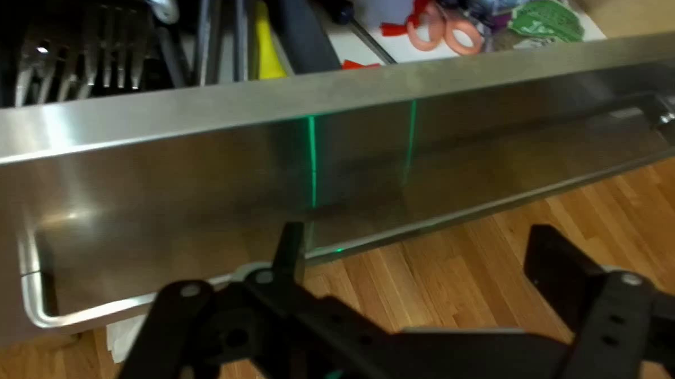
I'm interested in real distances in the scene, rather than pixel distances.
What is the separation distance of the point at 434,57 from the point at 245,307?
1.270 ft

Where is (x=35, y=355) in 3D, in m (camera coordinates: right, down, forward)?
(-0.598, 0.330, 0.816)

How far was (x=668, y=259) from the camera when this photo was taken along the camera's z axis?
144.3cm

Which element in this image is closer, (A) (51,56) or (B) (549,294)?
(B) (549,294)

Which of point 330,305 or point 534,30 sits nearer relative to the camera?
point 330,305

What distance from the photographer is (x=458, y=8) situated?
1.535 feet

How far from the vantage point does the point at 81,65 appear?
0.299m

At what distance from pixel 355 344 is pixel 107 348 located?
955 millimetres

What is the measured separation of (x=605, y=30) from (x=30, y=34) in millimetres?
655

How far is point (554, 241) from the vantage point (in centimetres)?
14.1

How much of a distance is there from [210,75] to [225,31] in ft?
0.156

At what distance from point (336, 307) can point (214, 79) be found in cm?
28.3

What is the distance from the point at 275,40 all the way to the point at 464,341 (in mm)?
340

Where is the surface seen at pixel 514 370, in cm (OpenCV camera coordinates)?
(3.6, 3.7, 8.4)

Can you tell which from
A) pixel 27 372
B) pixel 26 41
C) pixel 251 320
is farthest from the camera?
pixel 27 372

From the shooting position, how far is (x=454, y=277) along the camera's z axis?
116.3 cm

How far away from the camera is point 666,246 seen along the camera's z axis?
146.8 centimetres

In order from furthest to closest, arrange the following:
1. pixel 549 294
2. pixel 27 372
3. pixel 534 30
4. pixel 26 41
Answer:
pixel 27 372, pixel 534 30, pixel 26 41, pixel 549 294

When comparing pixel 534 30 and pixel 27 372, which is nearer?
pixel 534 30

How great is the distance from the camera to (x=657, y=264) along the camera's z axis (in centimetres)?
141.6

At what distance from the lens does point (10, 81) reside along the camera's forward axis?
0.272 metres

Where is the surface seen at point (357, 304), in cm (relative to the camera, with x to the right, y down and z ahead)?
(5.0, 29.6, 105.6)

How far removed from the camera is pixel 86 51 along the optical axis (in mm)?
298
